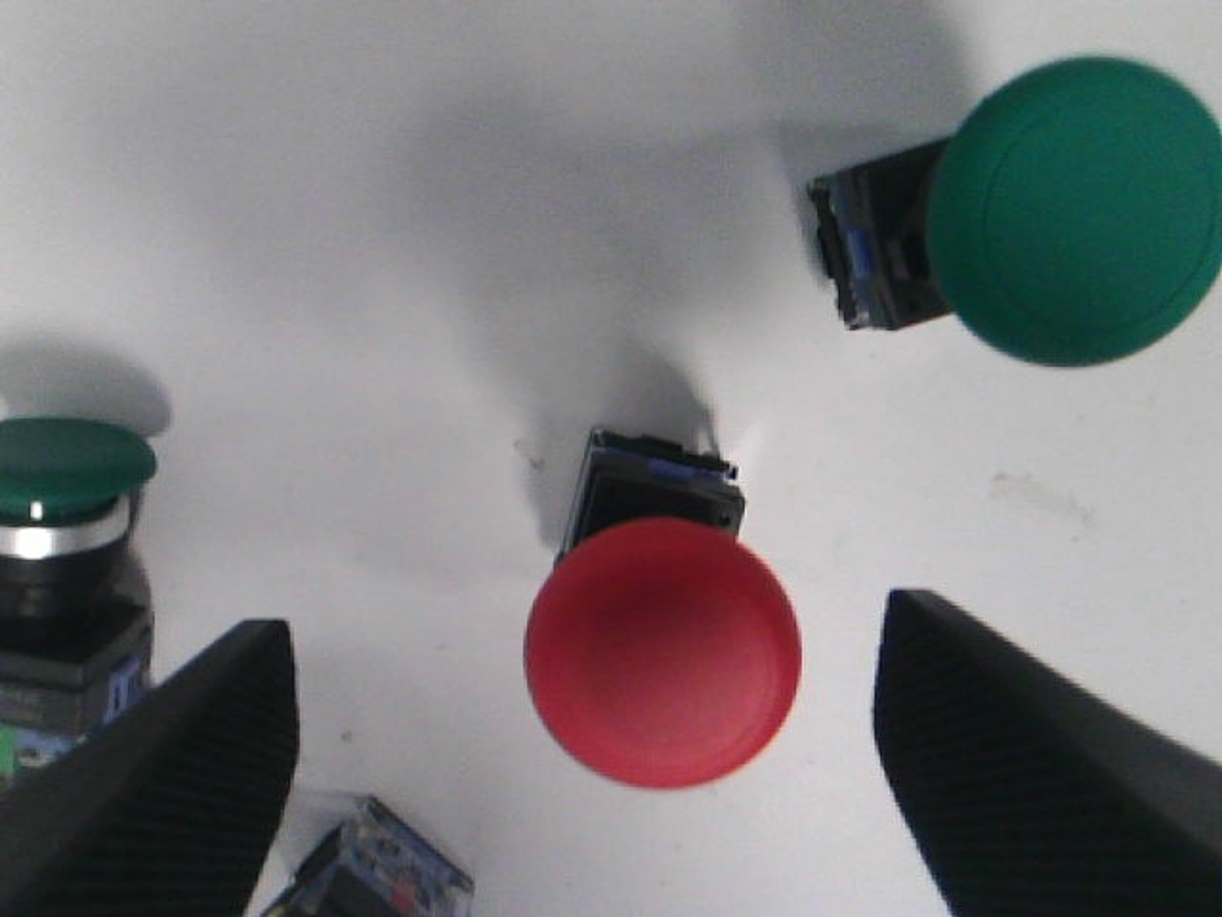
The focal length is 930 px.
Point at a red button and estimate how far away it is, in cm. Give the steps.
Position in the image: (663, 644)
Edge pixels: (566, 558), (758, 750)
Size in pixels = √((758 - 566)² + (750 - 558)²) = 272 px
Actual size ≈ 3.9 cm
Depth = focal length · actual size / size in pixels = 930 · 3.9 / 272 = 13.3 cm
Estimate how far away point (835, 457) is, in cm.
21.0
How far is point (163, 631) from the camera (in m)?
0.216
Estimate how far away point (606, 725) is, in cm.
13.4
